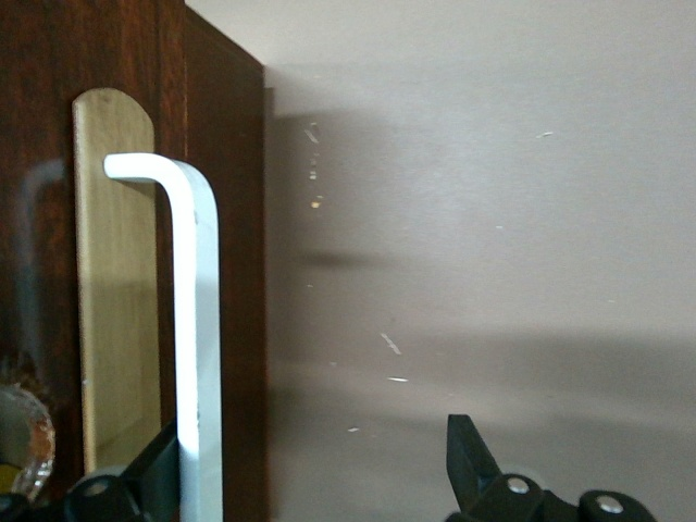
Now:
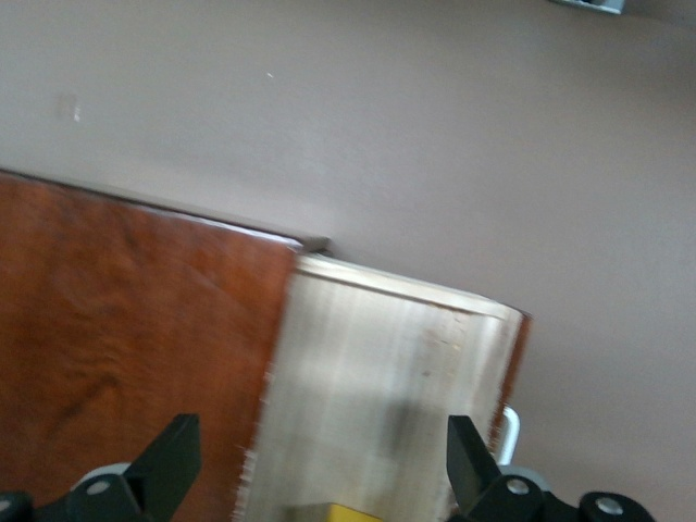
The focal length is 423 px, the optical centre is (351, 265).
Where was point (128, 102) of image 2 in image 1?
out of view
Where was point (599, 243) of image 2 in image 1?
out of view
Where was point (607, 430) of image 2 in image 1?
out of view
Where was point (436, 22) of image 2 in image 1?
out of view
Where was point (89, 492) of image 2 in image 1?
on the gripper
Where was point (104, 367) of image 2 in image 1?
out of view
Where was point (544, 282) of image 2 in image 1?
out of view
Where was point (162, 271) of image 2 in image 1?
out of view
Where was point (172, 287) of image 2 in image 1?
out of view
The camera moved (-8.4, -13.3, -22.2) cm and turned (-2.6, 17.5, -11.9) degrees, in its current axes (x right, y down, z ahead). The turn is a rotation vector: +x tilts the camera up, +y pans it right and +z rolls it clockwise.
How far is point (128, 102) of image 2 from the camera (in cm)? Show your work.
Same point in image 1: out of view, so can't triangulate
Depth by eye ≈ 46.4 cm
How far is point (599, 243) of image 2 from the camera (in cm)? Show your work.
Same point in image 1: out of view, so can't triangulate
Depth by eye ≈ 46.5 cm
